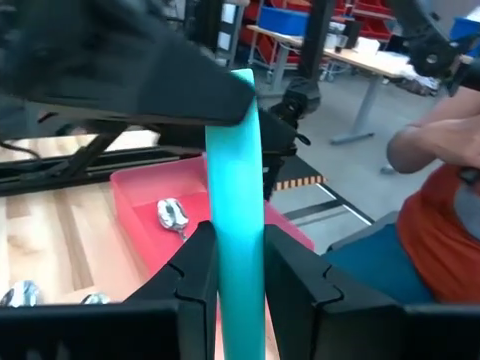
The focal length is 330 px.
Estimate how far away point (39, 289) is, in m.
0.368
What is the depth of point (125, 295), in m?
0.380
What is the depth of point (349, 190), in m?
2.442
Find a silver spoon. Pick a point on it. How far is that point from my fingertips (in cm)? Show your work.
Where the fingertips would meet: pixel (240, 239), depth ≈ 11.0 cm
Silver spoon: pixel (172, 218), depth ≈ 47.8 cm
Ahead = object depth − fingertip depth = 47.8 − 11.0 = 36.8 cm
Right of the fingertips ≈ -6.6 cm
Down from the fingertips ≈ 3.3 cm
Straight-line distance = √(ahead² + right² + down²) = √(36.8² + (-6.6)² + 3.3²) = 37.5 cm
